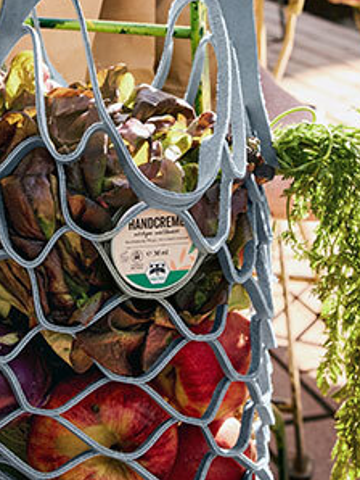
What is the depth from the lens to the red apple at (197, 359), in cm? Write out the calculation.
Edge pixels: (229, 312), (229, 415)
Actual span parallel to the image plane ≈ 8.0 cm
Span in pixels = 415 − 312 = 103 px
Focal length ≈ 1000 px
Distance = focal length × actual span / span in pixels = 1000 × 8.0 / 103 = 77.7 cm
